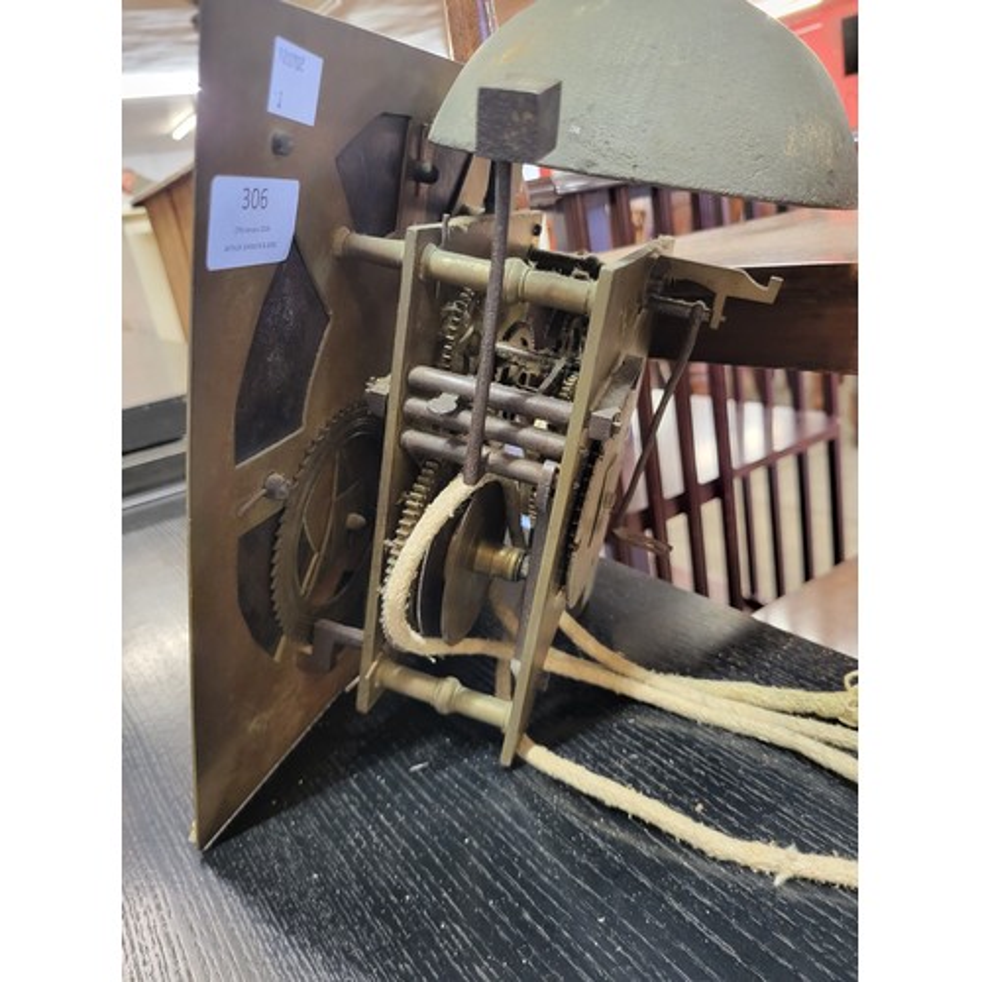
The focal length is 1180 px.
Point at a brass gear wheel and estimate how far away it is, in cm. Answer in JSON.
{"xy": [328, 527], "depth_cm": 47.2}
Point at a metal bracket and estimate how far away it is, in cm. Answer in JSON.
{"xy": [721, 283], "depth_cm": 46.9}
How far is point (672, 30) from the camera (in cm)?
36.7
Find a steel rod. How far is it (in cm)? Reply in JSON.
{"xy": [488, 323], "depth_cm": 40.2}
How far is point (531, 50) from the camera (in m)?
0.38
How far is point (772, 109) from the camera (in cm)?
36.4
